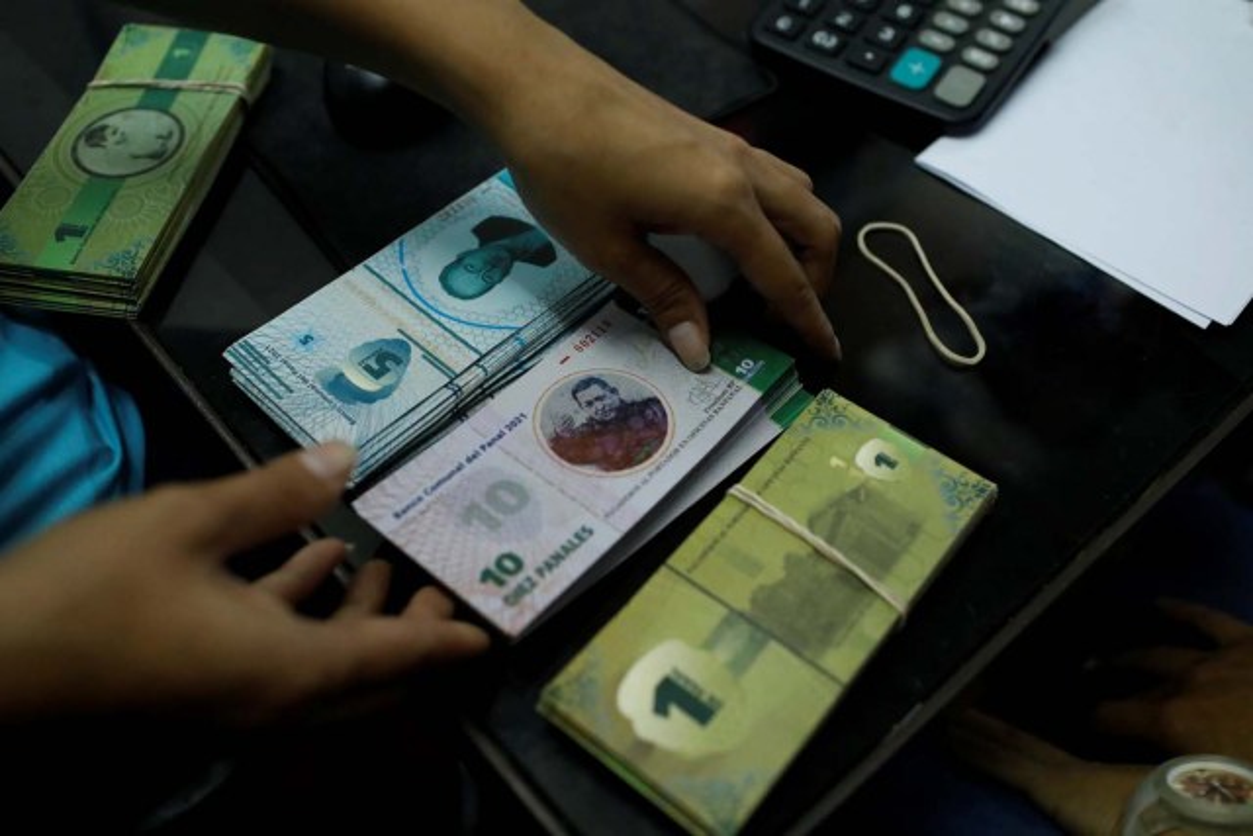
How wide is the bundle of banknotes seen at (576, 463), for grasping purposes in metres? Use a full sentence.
To grasp the bundle of banknotes seen at (576, 463), the gripper must open about 0.066 meters.

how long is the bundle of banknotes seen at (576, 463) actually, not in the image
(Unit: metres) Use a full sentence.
The maximum extent of the bundle of banknotes seen at (576, 463) is roughly 0.135 meters.

